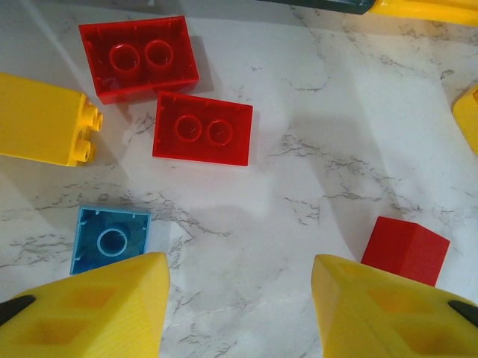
- Taking rightward in the camera view as positive, is the sideways position of the yellow lego located at (47, 119) minus that of the gripper negative or positive?
a. positive
b. negative
- b
- To set a cup at the far left of the pair in the image, next to which object should it go, the red lego located at (140, 57) or the yellow lego located at (47, 119)?
a. the red lego
b. the yellow lego
- b
- If the next step is backing off from the blue lego located at (112, 235), which way, right or left in the camera image, should the gripper head?
a. right
b. left
- a
- Does the red lego located at (140, 57) appear somewhere other than left of the photo's centre?
a. no
b. yes
- a
